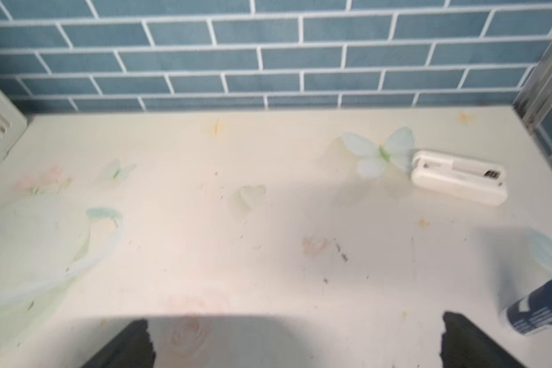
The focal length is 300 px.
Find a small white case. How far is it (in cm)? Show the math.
Location: (471, 179)
Endpoints: (455, 196), (465, 157)
Size in the image = sqrt((465 - 455)^2 + (196 - 157)^2) = 40 px
Physical size: about 4.8 cm
Distance = focal length * physical size / size in the image = 300 * 4.8 / 40 = 36.0 cm
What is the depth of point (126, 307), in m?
0.306
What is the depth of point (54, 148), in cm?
45.4
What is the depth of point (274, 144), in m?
0.438
